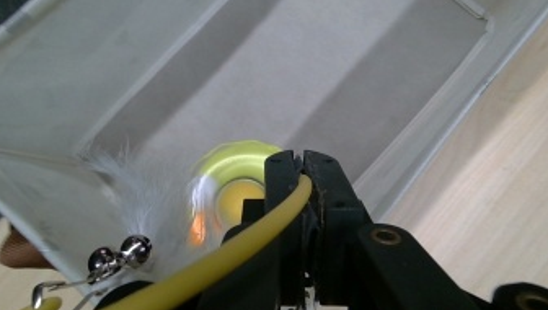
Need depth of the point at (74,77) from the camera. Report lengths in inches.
13 in.
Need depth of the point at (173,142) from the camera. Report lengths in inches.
16 in.
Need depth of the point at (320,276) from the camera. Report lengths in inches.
3 in.
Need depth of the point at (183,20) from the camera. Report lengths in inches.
16 in.
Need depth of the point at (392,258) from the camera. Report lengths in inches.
3 in.
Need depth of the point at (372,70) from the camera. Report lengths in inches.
17 in.
